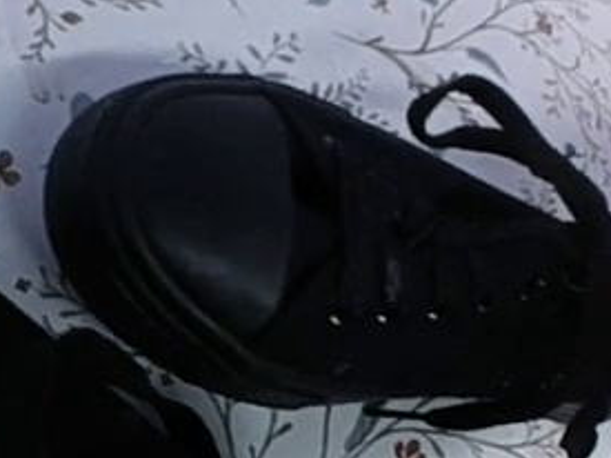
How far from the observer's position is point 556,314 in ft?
0.711

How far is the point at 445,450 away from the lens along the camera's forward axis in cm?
24.5

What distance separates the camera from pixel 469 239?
0.674 ft

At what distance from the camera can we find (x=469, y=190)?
22.0 cm

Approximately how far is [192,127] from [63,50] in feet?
0.212

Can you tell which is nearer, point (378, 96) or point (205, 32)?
point (205, 32)

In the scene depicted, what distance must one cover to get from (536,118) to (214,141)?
214mm

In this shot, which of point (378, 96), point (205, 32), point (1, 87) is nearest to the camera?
point (1, 87)

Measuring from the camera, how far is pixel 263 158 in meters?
0.180

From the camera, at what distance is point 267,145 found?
0.598 ft

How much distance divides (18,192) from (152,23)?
7.6 centimetres

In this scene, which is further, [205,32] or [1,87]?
[205,32]

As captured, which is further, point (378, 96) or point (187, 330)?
point (378, 96)

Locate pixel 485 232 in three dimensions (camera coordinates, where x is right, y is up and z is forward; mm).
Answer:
(50, 0, 209)

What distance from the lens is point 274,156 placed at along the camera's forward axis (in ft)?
0.596

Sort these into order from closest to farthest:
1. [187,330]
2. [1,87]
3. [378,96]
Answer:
[187,330] < [1,87] < [378,96]

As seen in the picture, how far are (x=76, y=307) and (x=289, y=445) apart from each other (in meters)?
0.073

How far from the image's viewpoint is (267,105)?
0.190m

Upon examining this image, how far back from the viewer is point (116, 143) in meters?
0.161

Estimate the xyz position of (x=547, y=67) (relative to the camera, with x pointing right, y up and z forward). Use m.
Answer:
(0.123, 0.081, 0.365)

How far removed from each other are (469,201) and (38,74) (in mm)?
127

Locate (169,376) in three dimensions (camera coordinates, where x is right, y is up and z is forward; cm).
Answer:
(-3.5, -3.9, 19.3)
